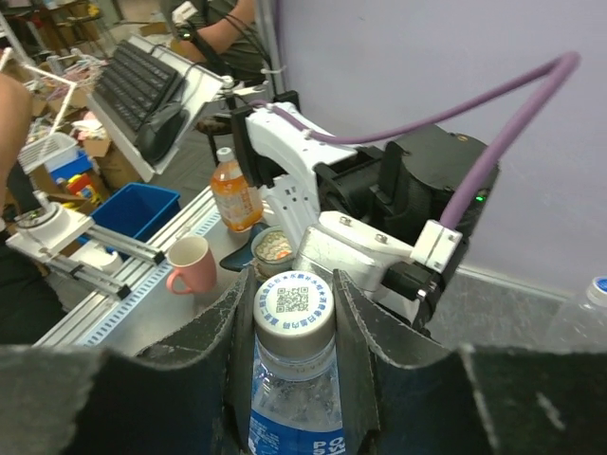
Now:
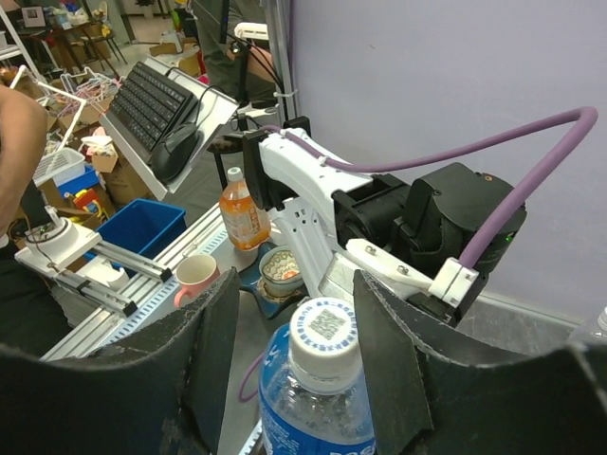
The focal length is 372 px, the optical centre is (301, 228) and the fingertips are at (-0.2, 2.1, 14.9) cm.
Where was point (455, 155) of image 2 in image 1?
[435, 121]
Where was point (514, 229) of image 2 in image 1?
[486, 187]
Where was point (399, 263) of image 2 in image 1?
[377, 231]
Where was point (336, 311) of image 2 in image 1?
[303, 284]
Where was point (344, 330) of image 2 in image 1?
[312, 304]
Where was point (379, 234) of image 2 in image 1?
[358, 206]
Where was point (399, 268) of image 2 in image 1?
[377, 237]
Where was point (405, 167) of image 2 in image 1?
[387, 136]
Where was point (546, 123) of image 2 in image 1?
[525, 78]
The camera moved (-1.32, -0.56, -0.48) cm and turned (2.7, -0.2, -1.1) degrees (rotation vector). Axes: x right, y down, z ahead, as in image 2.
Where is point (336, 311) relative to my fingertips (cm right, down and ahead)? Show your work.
In image 1: (303, 284)
Lens distortion: small
Without the rotation = (303, 284) rotated by (-2.7, 0.2, 1.1) degrees = (303, 302)
Disparity in x = 303 - 336 = -33 px
Pixels from centre = 303 - 301 = 2 px
Depth = (focal length * move right - pixels from centre * move ahead) / disparity = (372 * (-1.32) - 2 * (-0.48)) / (-33) = (-491.04 - (-0.96)) / (-33) = -490.08 / (-33) = 14.9 cm
Right of the camera = (x - centre x) * depth / focal length = (336 - 301) * 14.9 / 372 = 1.4 cm
Down from the camera = (y - centre y) * depth / focal length = (311 - 228) * 14.9 / 372 = 3.3 cm
Offset = (right, down, depth) - fingertips = (1.4, 3.3, 14.9) - (-0.2, 2.1, 14.9) = (1.6, 1.2, 0.0) cm
Would closing now pinch that exact spot? yes
